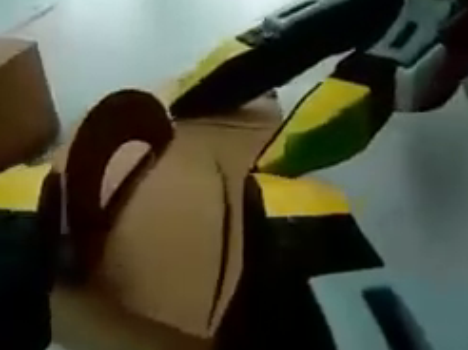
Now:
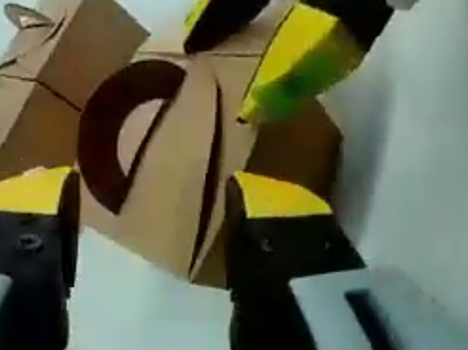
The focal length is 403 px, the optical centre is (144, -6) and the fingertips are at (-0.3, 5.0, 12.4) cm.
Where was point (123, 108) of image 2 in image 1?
[120, 135]
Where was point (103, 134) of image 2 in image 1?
[97, 150]
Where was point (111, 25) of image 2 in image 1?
[35, 90]
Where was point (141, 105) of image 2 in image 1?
[134, 142]
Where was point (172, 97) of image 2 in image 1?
[160, 149]
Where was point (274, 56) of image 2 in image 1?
[306, 112]
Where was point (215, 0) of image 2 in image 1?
[218, 72]
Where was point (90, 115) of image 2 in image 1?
[87, 127]
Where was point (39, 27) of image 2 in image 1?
out of view
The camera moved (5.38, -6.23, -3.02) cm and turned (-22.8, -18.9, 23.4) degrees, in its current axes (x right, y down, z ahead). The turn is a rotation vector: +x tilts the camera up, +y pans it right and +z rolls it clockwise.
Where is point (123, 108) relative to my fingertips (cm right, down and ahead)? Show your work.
Match in image 1: (120, 135)
Lens distortion: small
Without the rotation = (120, 135) rotated by (22.8, 18.9, -23.4) degrees = (277, -55)
Disparity in y = -55 − 108 = -163 px
Pixels from centre = -55 − (-6) = -49 px
Depth = (focal length × move down − pixels from centre × move ahead) ÷ disparity = (403 × (-6.23) − (-49) × (-3.02)) ÷ (-163) = (-2510.69 − 147.98) ÷ (-163) = -2658.67 ÷ (-163) = 16.3 cm
Right of the camera ≈ -0.9 cm
Down from the camera ≈ 4.8 cm
From the fingertips = (right, down, depth) − fingertips = (-0.9, 4.8, 16.3) − (-0.3, 5.0, 12.4) = (-0.6, -0.2, 3.9) cm
Between the fingers? no
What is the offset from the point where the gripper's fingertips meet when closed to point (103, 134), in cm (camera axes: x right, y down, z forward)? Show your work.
Match in image 1: (97, 150)
Lens distortion: large, but it mostly cancels out here
Without the rotation = (97, 150) rotated by (22.8, 18.9, -23.4) degrees = (260, -34)
Disparity in y = -34 − 134 = -168 px
Pixels from centre = -34 − (-6) = -28 px
Depth = (focal length × move down − pixels from centre × move ahead) ÷ disparity = (403 × (-6.23) − (-28) × (-3.02)) ÷ (-168) = (-2510.69 − 84.56) ÷ (-168) = -2595.25 ÷ (-168) = 15.4 cm
Right of the camera ≈ -1.6 cm
Down from the camera ≈ 5.6 cm
From the fingertips = (right, down, depth) − fingertips = (-1.6, 5.6, 15.4) − (-0.3, 5.0, 12.4) = (-1.3, 0.6, 3.0) cm
Between the fingers? no
